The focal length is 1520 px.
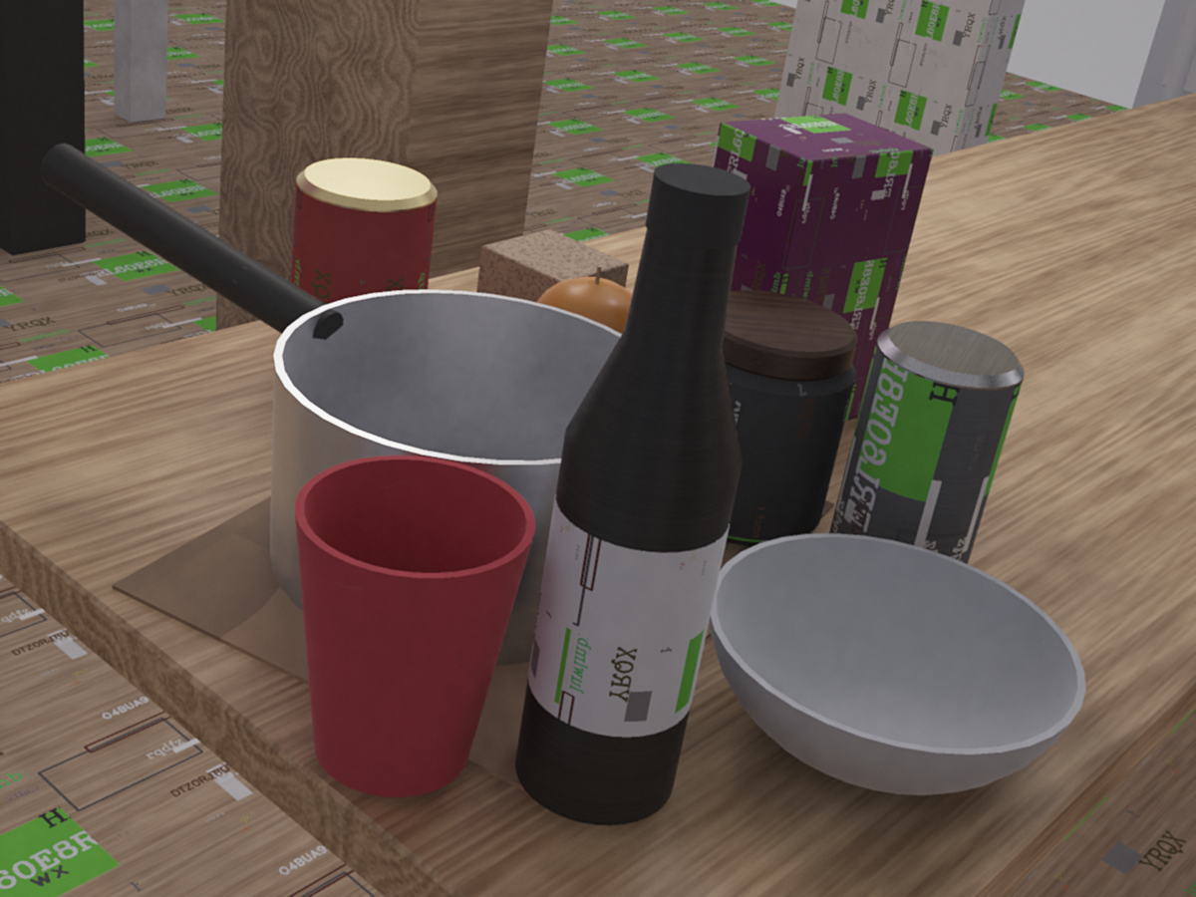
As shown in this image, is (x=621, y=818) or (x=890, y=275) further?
(x=890, y=275)

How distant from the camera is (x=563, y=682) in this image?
52.3 centimetres

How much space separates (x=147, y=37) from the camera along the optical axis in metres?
3.275

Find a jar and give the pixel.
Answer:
(785, 410)

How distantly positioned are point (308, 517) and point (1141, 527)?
0.491m

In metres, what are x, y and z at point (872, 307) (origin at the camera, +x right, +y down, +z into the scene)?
(0.154, -0.079, 0.852)

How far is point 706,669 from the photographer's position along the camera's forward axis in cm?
64.3

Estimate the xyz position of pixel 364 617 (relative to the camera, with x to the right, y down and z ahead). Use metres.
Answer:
(-0.076, 0.055, 0.497)

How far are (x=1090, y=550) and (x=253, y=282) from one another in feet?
1.449

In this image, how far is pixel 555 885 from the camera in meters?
0.517

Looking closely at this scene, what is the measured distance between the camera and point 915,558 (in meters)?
0.661

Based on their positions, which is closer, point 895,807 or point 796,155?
point 895,807

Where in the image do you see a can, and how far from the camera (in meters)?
(928, 437), 0.663 meters

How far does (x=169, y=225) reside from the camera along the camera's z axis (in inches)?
27.64

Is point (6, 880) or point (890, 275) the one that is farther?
point (6, 880)

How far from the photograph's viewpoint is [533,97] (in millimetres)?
2004

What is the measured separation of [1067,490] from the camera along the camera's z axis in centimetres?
84.7

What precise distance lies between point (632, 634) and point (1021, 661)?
0.675 ft

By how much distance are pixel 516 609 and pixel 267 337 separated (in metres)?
0.333
